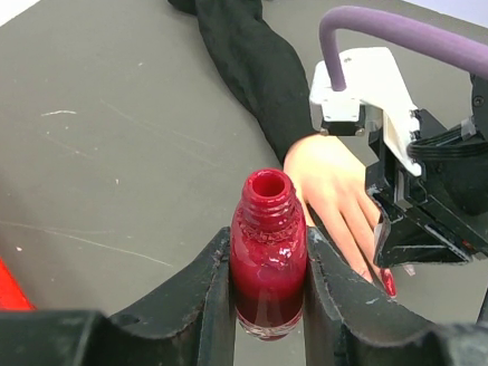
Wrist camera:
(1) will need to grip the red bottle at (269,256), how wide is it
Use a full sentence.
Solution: Measured across, the red bottle at (269,256) comes to 1.9 cm.
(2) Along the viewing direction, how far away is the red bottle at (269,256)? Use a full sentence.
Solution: The red bottle at (269,256) lies at roughly 10.2 cm from the camera.
